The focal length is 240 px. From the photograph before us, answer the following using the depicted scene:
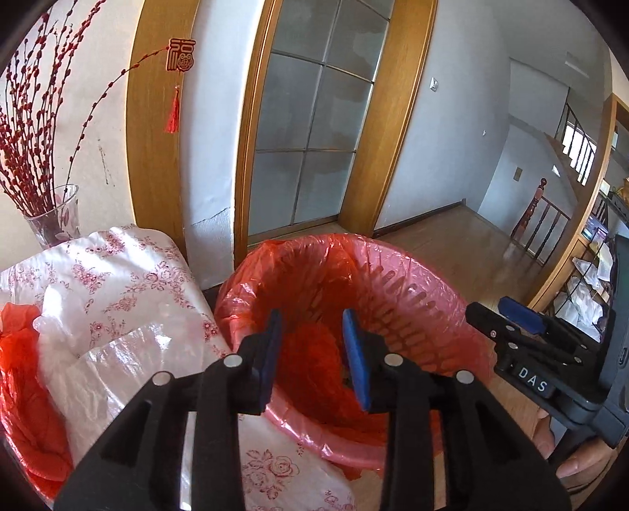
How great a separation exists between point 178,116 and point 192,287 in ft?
1.007

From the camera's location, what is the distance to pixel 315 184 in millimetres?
1470

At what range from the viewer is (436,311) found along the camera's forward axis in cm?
29.6

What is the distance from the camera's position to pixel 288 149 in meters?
1.193

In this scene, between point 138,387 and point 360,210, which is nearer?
point 138,387

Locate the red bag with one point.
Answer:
(311, 354)

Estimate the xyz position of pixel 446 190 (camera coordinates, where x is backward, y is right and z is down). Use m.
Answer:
(-2.353, 1.506, -0.741)

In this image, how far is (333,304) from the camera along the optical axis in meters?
0.369

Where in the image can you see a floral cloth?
(118,283)

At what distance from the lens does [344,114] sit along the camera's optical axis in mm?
1266

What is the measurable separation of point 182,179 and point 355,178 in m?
1.190

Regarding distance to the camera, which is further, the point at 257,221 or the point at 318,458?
the point at 257,221

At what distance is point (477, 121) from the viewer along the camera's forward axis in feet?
6.369

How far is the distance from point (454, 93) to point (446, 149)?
21.37 inches

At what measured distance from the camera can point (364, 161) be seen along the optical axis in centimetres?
146.9

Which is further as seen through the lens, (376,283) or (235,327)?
(376,283)

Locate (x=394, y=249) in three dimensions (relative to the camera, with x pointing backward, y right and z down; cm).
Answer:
(-32.8, 11.6, -1.1)

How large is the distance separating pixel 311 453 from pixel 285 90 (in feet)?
4.135

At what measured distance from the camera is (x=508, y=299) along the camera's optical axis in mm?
172
